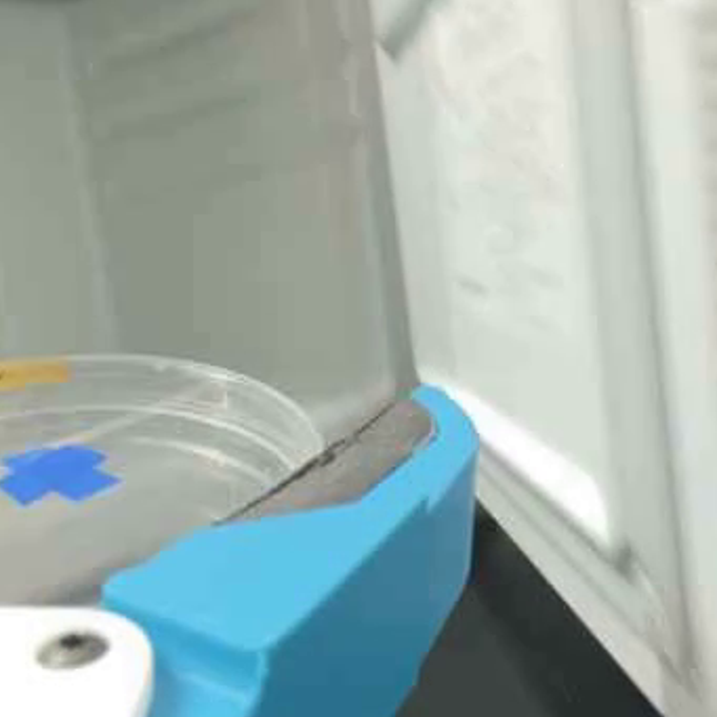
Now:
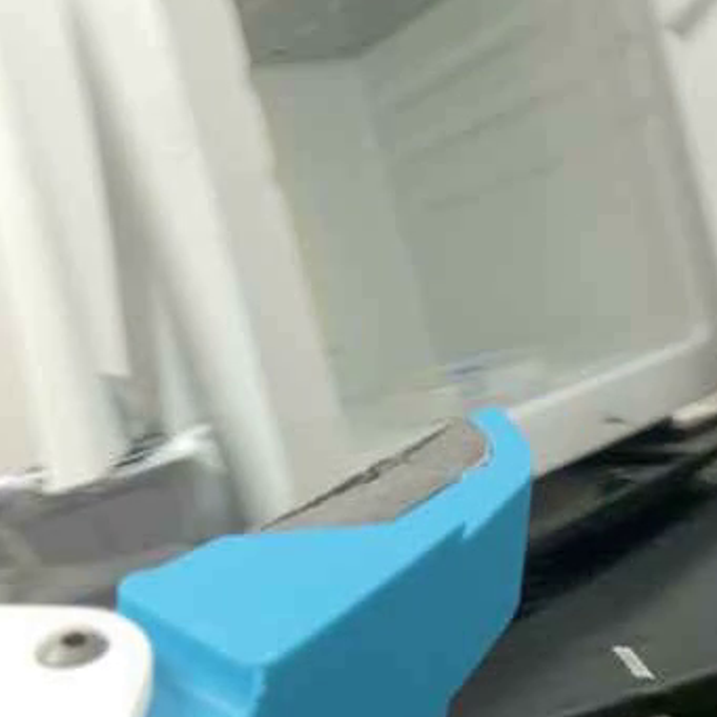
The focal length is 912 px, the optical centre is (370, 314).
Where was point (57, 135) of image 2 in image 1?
out of view
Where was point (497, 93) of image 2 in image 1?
[211, 78]
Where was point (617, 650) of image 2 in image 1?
out of view
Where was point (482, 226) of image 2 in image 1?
[185, 227]
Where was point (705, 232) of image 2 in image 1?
[402, 279]
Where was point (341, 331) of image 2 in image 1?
[6, 326]
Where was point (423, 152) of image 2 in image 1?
[130, 130]
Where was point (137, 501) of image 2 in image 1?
out of view
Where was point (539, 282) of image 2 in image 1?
[237, 302]
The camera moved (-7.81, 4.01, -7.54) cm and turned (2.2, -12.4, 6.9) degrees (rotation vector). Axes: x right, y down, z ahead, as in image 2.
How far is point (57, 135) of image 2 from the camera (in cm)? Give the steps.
Match in image 1: out of view, so can't triangulate
Estimated depth ≈ 43.5 cm
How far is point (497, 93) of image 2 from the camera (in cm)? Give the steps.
Match in image 1: (211, 78)
Lens distortion: small
With the camera's turn undone = (211, 78) rotated by (-2.2, 12.4, -6.9) degrees = (386, 127)
Parallax in x = 386 - 497 = -111 px
Pixels from centre = 386 - 370 = 16 px
Depth = (focal length * move right - pixels from centre * move ahead) / parallax = (912 * (-7.81) - 16 * (-7.54)) / (-111) = (-7122.72 - (-120.64)) / (-111) = -7002.08 / (-111) = 63.1 cm
